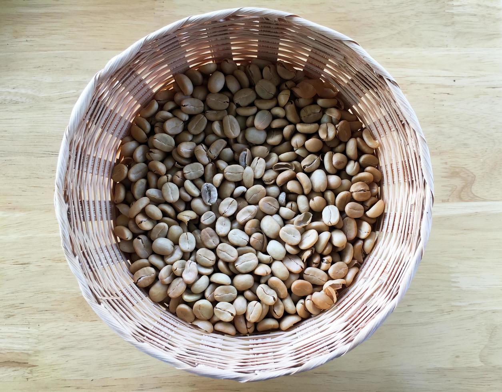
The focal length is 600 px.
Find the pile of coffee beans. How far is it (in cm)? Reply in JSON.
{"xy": [246, 196], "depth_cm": 32.4}
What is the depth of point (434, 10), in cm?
35.2
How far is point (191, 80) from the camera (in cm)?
32.5
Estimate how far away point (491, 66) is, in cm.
35.0
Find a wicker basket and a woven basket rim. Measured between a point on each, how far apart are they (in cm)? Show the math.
Wicker basket: at (100, 159), depth ~ 31.3 cm
Woven basket rim: at (123, 61), depth ~ 28.1 cm
Offset across the image ~ 4.7 cm
Depth offset = 31.3 - 28.1 = 3.2 cm
Straight-line distance = sqrt(offset across the image**2 + depth offset**2) = sqrt(4.7**2 + 3.2**2) = 5.7 cm
